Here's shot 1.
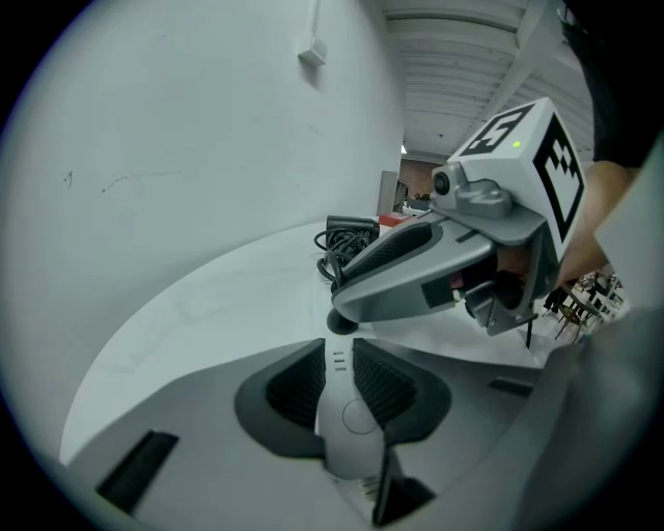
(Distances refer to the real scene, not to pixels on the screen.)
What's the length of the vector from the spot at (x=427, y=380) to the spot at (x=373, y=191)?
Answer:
~121.6 cm.
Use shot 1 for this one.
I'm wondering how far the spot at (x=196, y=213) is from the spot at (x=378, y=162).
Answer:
~118.3 cm.
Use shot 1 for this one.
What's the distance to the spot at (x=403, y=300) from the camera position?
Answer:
~8.1 cm.
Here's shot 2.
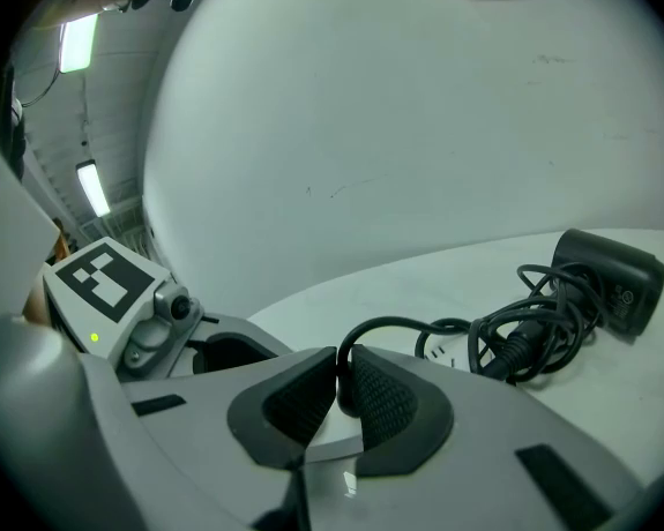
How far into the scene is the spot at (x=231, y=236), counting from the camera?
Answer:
~69.7 cm.
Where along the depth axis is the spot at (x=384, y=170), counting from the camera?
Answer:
~30.7 cm.
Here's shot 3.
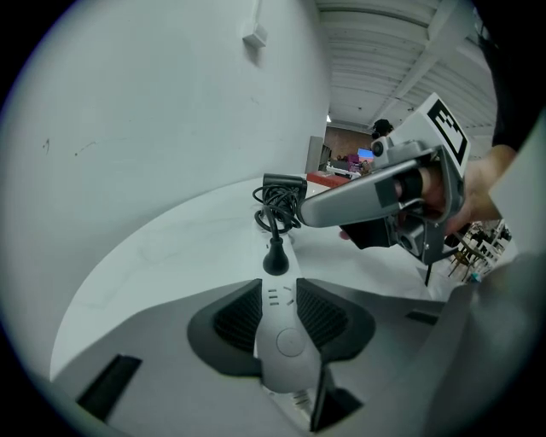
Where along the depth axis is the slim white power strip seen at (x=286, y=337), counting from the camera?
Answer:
~9.2 cm.
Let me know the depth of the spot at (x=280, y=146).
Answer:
~68.9 cm.
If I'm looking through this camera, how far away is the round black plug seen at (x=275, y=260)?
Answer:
~13.1 cm.
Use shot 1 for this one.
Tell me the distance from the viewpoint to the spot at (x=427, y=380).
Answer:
~5.6 cm.
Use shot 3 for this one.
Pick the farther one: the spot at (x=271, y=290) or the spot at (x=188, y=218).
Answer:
The spot at (x=188, y=218).
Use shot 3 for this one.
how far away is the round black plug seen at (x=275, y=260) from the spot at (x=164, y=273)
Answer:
~15.4 cm.
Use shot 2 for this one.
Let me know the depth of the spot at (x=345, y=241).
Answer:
~43.3 cm.
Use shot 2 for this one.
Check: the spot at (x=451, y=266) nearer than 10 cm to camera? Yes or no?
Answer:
No.
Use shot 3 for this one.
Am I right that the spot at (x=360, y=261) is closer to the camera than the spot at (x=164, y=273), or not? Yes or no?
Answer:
No.
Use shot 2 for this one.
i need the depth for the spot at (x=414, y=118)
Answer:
~23.1 cm.
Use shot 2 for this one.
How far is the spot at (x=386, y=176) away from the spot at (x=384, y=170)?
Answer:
~1.4 cm.
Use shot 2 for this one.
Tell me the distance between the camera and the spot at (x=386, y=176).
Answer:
~31.1 cm.
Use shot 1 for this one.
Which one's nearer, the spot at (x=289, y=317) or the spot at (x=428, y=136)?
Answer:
The spot at (x=289, y=317).
